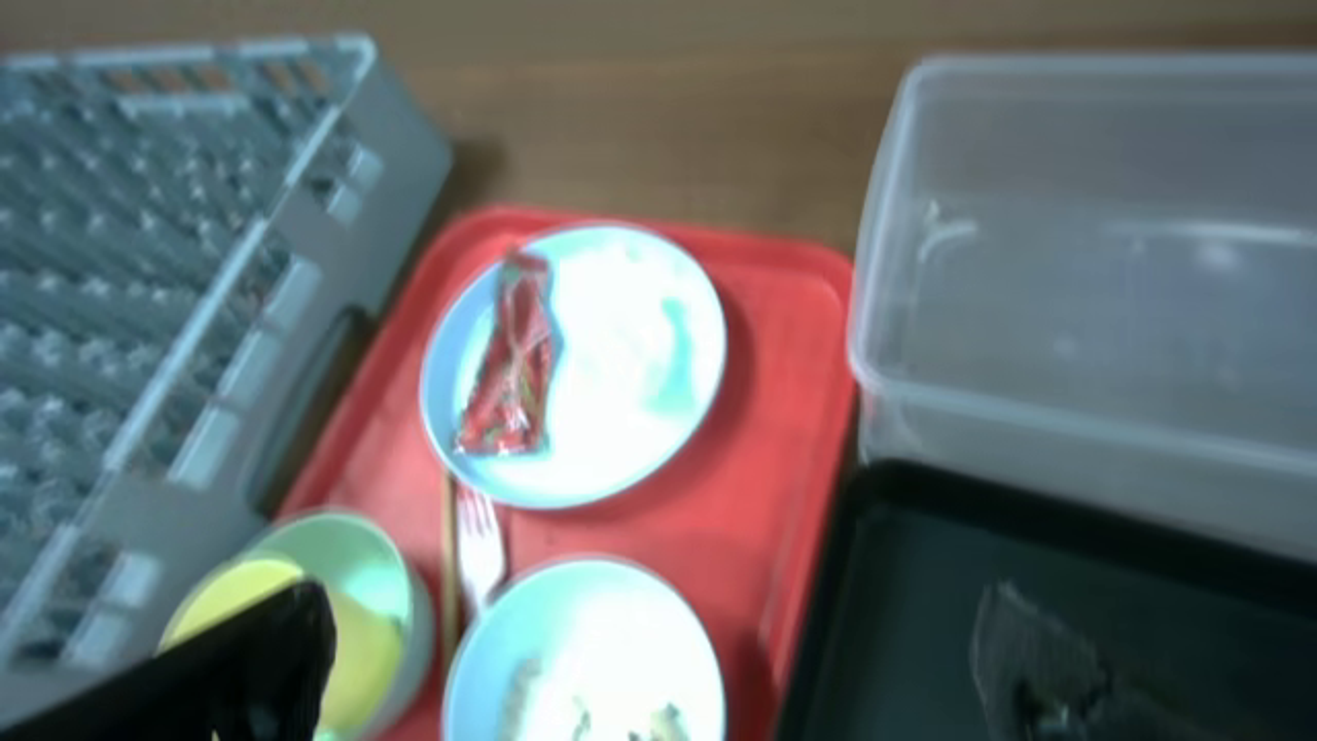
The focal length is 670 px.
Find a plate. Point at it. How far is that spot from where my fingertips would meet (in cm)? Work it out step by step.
Where the fingertips would meet: pixel (650, 614), depth ≈ 9.5 cm
Plate: pixel (591, 618), depth ≈ 31.1 cm
Ahead = object depth − fingertip depth = 31.1 − 9.5 = 21.6 cm
Right of the fingertips ≈ -2.8 cm
Down from the fingertips ≈ 8.2 cm
Total distance = √(ahead² + right² + down²) = √(21.6² + (-2.8)² + 8.2²) = 23.3 cm
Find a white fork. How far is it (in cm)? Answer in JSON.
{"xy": [482, 558], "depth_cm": 35.8}
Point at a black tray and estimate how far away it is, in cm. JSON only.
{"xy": [1196, 608], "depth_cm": 27.6}
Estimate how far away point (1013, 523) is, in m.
0.30
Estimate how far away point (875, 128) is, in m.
0.45
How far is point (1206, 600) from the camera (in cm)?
27.6
